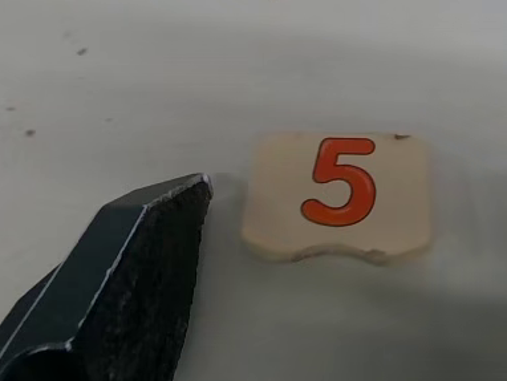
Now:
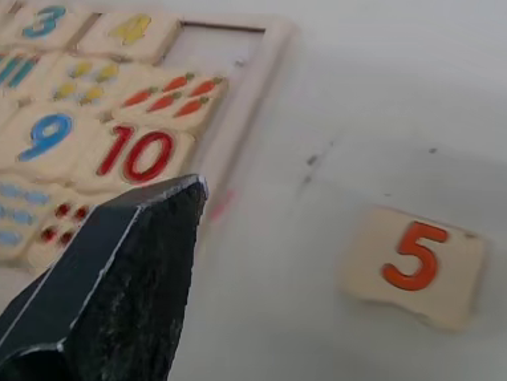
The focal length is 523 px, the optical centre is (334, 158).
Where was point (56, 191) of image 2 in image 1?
out of view
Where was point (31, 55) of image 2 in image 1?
out of view
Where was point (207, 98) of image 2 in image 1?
out of view
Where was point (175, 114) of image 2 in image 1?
out of view
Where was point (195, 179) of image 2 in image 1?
on the gripper
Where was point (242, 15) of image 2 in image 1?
out of view
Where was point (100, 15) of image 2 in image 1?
out of view
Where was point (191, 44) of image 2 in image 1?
out of view
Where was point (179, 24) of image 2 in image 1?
out of view
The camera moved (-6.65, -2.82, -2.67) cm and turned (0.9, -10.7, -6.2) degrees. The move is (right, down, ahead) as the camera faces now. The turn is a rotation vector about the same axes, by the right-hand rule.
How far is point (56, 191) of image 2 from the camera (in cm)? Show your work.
Same point in image 1: out of view, so can't triangulate
Depth ≈ 16.5 cm
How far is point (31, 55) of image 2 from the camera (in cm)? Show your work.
Same point in image 1: out of view, so can't triangulate
Depth ≈ 20.7 cm
